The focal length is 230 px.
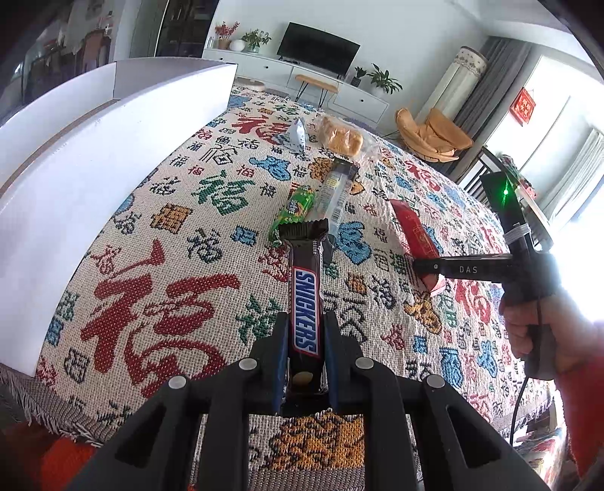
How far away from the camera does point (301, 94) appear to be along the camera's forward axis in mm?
2173

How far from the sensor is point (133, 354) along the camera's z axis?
0.382 feet

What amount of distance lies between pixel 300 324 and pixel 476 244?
469 millimetres

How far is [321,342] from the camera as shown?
3.94 inches

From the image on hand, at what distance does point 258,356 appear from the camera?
0.082 metres

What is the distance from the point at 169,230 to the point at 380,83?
291.2 centimetres

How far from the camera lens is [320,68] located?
2.031 m

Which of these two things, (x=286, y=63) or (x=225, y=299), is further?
(x=286, y=63)

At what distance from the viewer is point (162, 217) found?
187 millimetres

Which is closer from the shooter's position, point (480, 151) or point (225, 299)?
point (225, 299)

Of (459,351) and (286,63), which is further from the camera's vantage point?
(286,63)

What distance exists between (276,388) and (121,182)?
22.3 cm

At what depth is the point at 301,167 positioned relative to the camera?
0.314m

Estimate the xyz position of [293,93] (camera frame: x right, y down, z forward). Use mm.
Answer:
(-134, -1913, 2166)

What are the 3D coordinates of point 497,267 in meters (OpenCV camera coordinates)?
(0.160, 0.006, 0.145)

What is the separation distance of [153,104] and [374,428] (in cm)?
27.5

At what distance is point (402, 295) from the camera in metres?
0.234

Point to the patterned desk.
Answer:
[158, 241]
